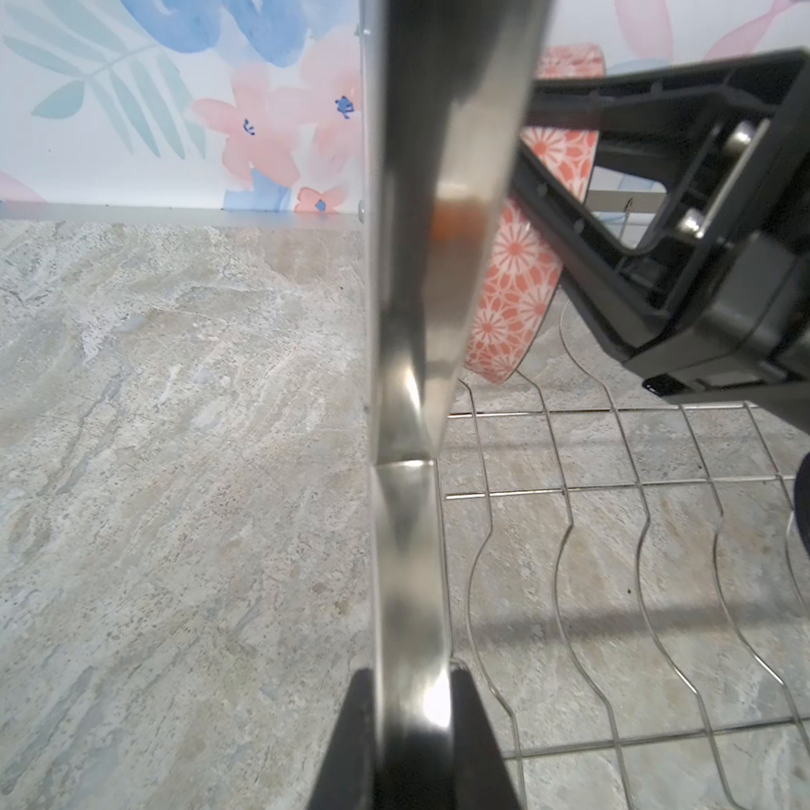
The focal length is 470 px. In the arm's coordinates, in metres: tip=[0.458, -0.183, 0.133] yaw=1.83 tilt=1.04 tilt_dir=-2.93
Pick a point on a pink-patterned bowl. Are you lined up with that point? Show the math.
Pink-patterned bowl: at (518, 288)
Where the gripper would land, going straight down: (420, 697)
Offset right in the image ~ 0.031 m
Offset up in the image ~ 0.104 m
Image right, in the arm's axes = (cos(yaw), sin(yaw)) = (cos(1.83), sin(1.83)) = (-0.256, 0.967)
Image up, in the arm's axes = (-sin(yaw), cos(yaw)) = (-0.967, -0.256)
Move = offset right * image right + offset up * image up = 0.031 * (-0.256, 0.967) + 0.104 * (-0.967, -0.256) = (-0.109, 0.003) m
Target = tip + move = (0.458, -0.183) + (-0.109, 0.003) = (0.349, -0.180) m
Distance to move = sqrt((-0.109)**2 + 0.003**2) = 0.109 m
Lined up (within 0.02 m)? 0.109 >= 0.02, so no
